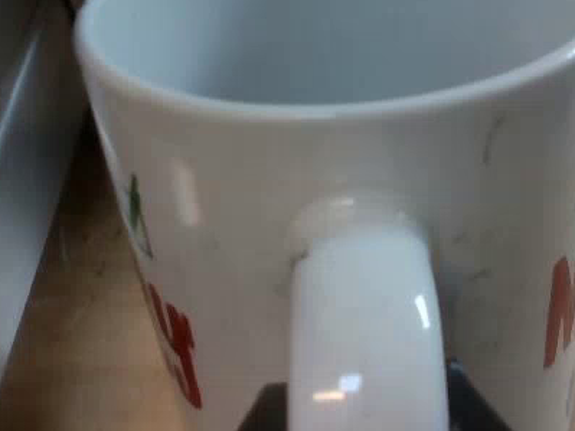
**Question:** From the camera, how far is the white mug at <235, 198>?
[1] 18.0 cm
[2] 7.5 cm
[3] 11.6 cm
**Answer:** 3

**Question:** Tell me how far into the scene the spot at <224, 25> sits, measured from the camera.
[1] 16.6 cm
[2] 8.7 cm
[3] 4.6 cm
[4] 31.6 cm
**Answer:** 1

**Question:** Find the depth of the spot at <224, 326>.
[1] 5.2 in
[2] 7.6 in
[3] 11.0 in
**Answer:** 1

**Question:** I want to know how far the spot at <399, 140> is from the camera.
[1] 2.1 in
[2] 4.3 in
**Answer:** 2

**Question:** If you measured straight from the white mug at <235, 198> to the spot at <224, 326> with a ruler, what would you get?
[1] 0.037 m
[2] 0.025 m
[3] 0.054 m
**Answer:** 2

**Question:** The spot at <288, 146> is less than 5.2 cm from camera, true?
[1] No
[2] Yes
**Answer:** 1

